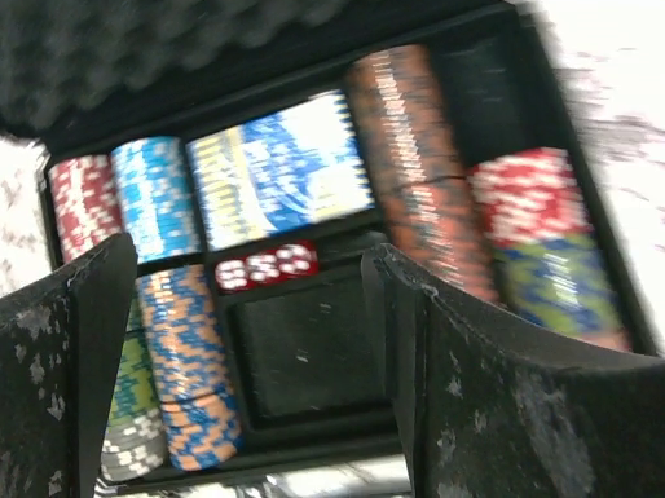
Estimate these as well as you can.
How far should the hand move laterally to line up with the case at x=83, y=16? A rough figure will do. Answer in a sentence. Lining my fingers up with the case at x=83, y=16 takes a sideways move of 0.08 meters left.
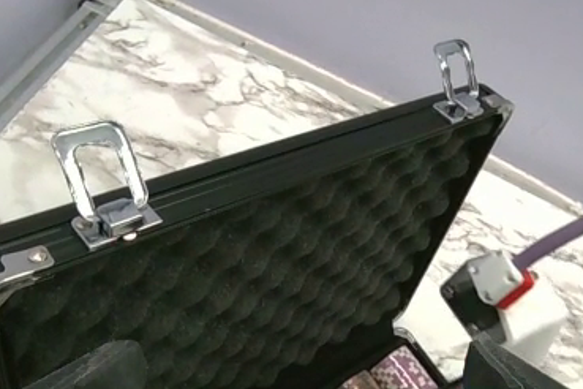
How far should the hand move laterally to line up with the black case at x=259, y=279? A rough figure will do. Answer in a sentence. Lining my fingers up with the black case at x=259, y=279 takes a sideways move of 0.03 meters left.
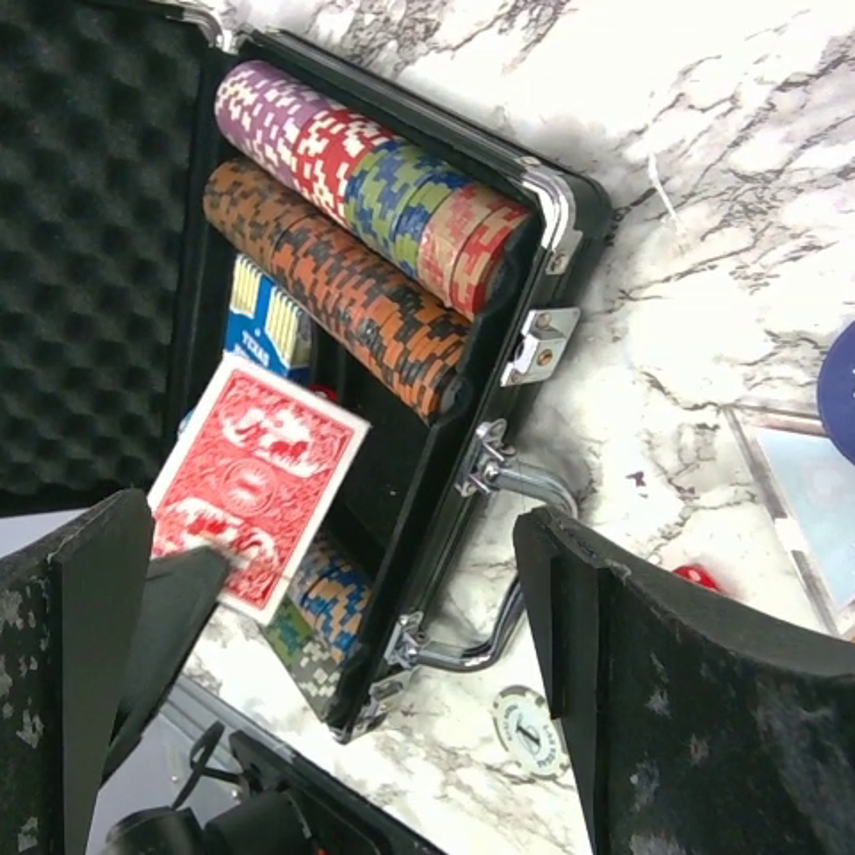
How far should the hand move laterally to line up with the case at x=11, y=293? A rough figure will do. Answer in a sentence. Lining my fingers up with the case at x=11, y=293 takes a sideways move of 0.18 meters left.
